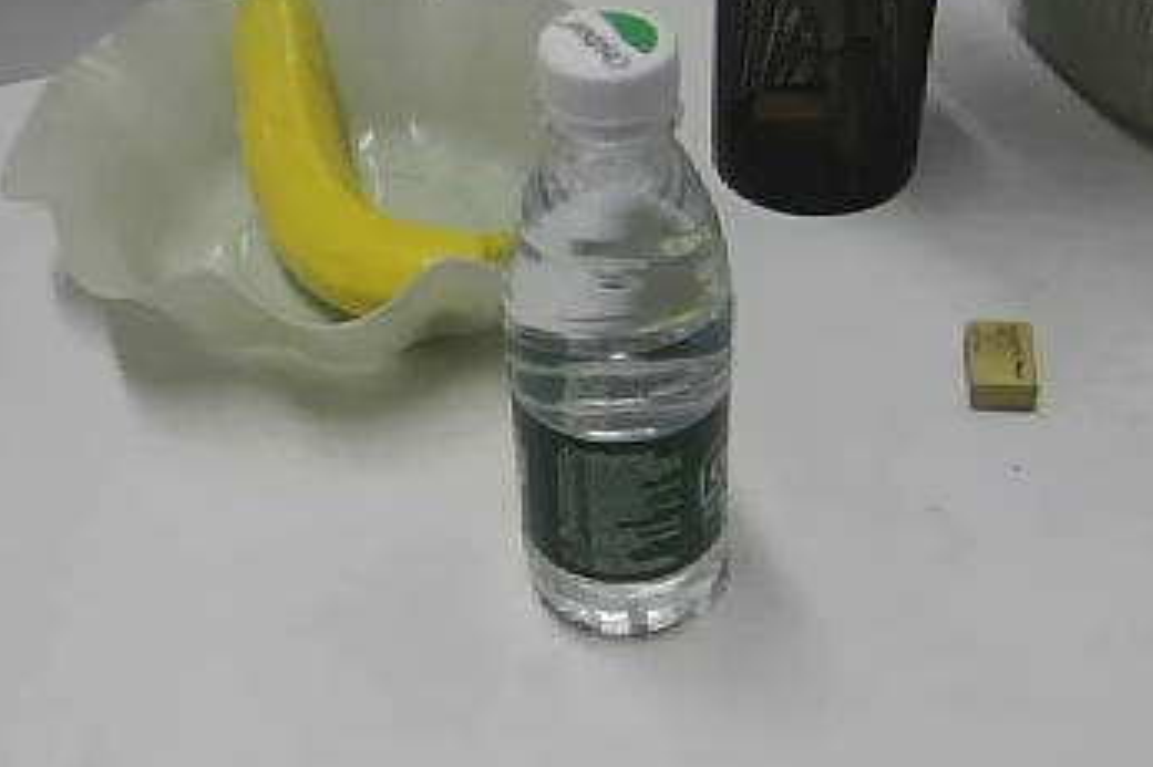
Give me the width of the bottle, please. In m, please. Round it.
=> About 0.05 metres.
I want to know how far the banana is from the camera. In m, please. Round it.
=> About 0.53 metres.
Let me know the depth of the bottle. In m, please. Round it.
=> About 0.37 metres.
